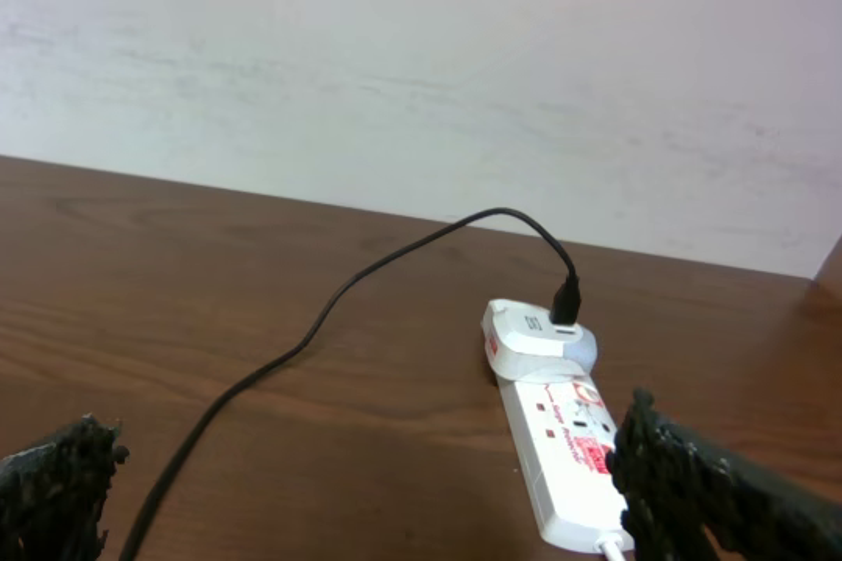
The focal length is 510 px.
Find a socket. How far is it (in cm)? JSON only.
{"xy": [562, 452], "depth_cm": 29.0}
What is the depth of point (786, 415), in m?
0.38
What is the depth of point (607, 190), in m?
0.59
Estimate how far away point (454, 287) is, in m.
0.48
